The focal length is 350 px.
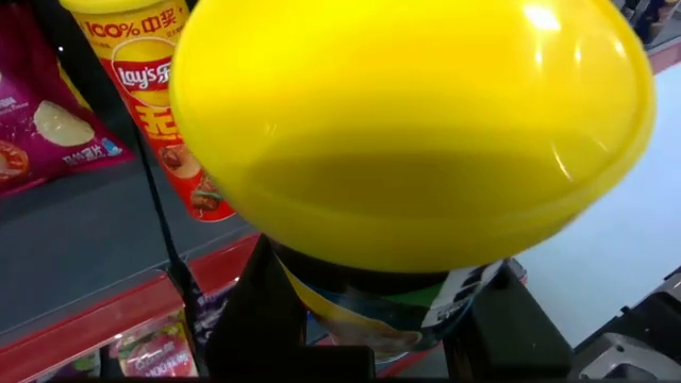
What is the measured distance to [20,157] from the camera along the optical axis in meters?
0.345

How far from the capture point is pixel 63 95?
1.168 feet

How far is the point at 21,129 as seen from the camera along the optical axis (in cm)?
33.5

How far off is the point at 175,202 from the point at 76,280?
10.6cm

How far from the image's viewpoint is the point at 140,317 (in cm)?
29.8

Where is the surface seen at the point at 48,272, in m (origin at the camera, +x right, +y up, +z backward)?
(-0.263, -0.064, -0.305)

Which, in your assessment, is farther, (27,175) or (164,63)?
(27,175)

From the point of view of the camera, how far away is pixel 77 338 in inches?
11.12

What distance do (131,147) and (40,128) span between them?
8.4 centimetres

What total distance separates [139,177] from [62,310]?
0.154 m

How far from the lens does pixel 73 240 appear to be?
1.072ft

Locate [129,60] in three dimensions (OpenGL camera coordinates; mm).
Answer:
(-133, 87, -212)

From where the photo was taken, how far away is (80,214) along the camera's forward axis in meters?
0.348

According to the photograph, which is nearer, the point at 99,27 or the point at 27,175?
the point at 99,27

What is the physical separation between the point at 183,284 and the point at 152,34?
21.3 cm

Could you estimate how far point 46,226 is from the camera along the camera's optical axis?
34.0 cm

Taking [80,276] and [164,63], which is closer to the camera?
[164,63]
